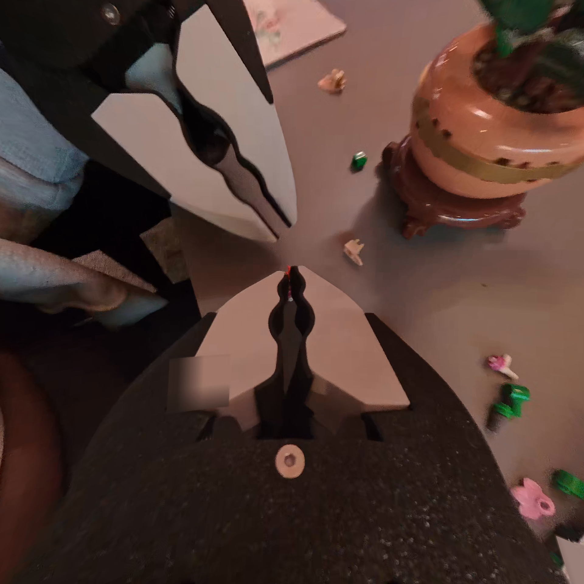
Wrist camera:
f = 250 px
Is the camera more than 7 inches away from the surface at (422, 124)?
no
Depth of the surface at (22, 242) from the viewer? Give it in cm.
20.7 centimetres, roughly.
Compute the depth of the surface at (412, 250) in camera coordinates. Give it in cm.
Somewhere near 15.9 centimetres.
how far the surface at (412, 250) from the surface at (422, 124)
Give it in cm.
About 7.0 centimetres.
